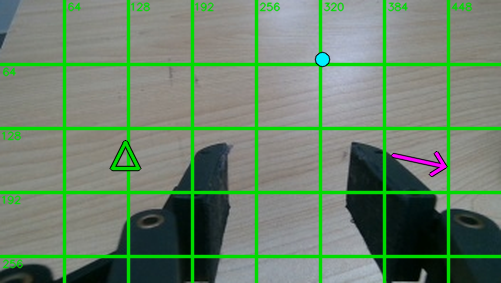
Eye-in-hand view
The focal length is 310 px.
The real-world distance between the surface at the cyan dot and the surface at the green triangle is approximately 192 millimeters.
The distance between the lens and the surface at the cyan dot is 291 millimeters.
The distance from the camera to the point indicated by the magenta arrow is 207 millimeters.
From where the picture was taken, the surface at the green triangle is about 212 millimeters away.
